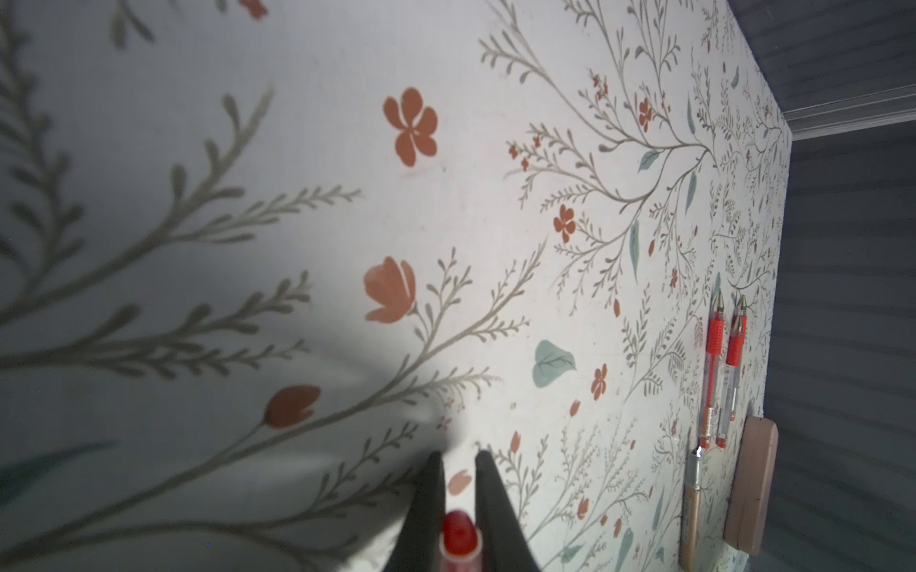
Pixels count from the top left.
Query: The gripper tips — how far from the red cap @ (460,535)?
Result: Roughly 2.0 centimetres.
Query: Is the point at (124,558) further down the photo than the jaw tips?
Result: Yes.
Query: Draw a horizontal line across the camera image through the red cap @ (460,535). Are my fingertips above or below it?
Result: Above.
